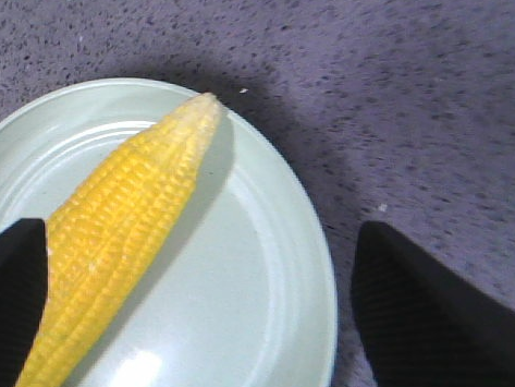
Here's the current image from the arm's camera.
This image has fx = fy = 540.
Q1. How far must the end effector move forward until its tips are level with the round pale green ceramic plate near (230, 318) (cm)? A rough figure will do. Number only.
A1. 9

Q2. gripper to the round pale green ceramic plate near (230, 318): go left or go right?
A2. right

